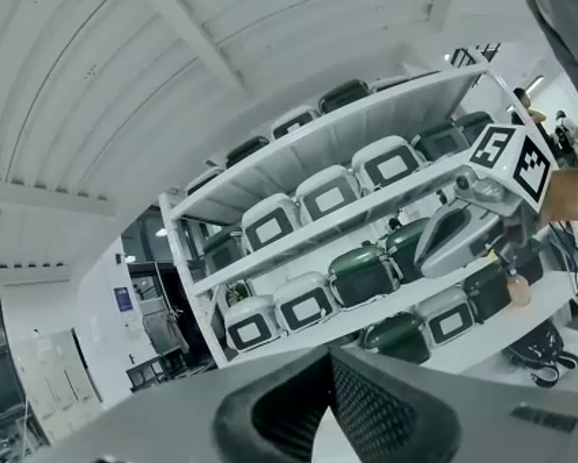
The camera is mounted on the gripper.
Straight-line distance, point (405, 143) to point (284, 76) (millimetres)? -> 1258 mm.
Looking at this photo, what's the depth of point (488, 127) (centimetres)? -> 16.1 cm.
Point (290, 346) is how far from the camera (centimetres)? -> 82.2 cm.
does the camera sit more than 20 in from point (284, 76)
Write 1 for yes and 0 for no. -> 1
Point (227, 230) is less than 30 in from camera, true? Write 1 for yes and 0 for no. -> 0
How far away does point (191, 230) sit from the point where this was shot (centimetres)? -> 670.2 cm.
